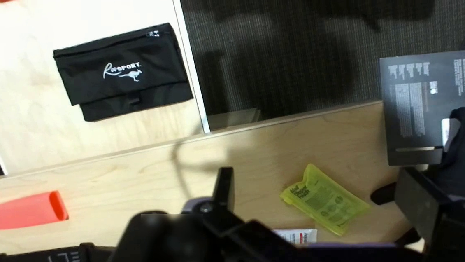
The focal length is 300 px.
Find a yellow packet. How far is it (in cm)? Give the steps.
Position in the image: (316, 195)
Edge pixels: (298, 182), (349, 219)
Span in the image = √((349 - 298)² + (219 - 182)²) = 63 px
True span ≈ 8.0 cm
Distance = focal length × true span / span in the image = 300 × 8.0 / 63 = 38.1 cm
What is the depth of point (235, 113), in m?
1.09
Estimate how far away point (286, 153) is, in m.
0.38
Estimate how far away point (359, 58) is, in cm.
108.4
